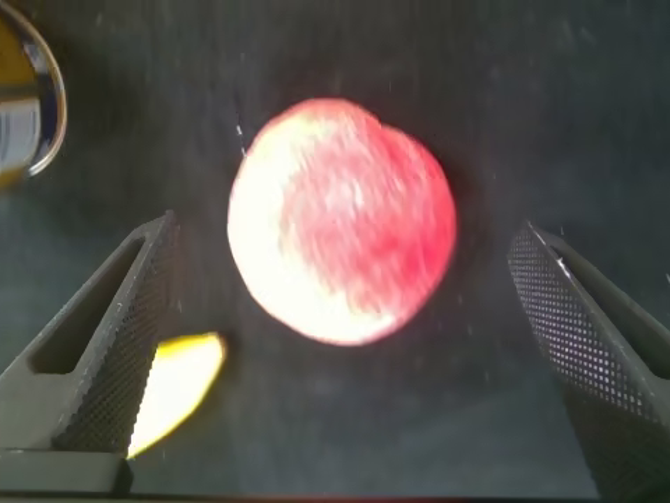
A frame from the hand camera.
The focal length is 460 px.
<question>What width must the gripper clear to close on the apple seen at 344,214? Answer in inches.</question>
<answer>2.3 inches</answer>
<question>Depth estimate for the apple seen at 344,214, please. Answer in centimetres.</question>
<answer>10.5 centimetres</answer>
